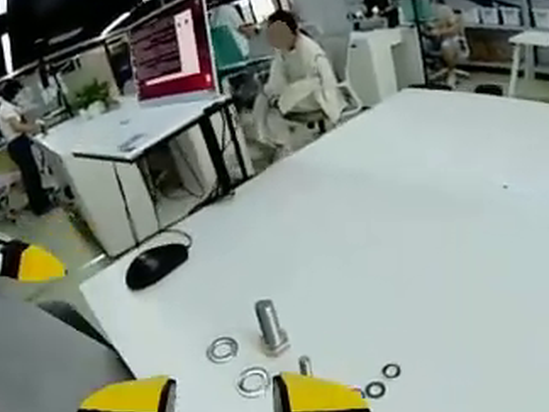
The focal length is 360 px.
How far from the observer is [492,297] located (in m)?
0.35

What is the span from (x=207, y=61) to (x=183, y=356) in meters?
0.57

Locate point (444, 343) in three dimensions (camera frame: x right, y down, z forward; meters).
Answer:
(0.181, 0.136, 0.322)

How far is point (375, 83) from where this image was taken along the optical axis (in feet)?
11.06

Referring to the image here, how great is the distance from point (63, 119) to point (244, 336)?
13.577 feet

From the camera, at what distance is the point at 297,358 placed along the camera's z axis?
350 millimetres

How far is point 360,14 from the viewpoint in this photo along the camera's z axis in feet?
14.37

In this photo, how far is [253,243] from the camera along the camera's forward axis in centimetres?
55.7

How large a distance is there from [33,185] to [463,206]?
12.754 ft

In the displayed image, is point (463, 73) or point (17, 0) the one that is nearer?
point (17, 0)

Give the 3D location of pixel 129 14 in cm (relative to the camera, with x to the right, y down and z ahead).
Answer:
(-177.1, -253.8, 391.9)

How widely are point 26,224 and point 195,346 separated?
364.4cm

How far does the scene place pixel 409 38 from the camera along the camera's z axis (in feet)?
11.88

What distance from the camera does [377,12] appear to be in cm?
420.3

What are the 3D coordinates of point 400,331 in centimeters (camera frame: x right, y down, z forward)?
(13.9, 13.0, 35.1)

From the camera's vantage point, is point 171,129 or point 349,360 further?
point 171,129

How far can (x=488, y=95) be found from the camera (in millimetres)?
967

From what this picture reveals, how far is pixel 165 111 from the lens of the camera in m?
0.80

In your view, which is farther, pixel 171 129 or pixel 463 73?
pixel 463 73

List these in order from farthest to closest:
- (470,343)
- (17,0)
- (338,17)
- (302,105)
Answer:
1. (338,17)
2. (17,0)
3. (302,105)
4. (470,343)

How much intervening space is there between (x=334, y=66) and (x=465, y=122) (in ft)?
5.87

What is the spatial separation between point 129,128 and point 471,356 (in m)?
0.78

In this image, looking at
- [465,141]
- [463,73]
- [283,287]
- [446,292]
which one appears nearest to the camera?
[446,292]
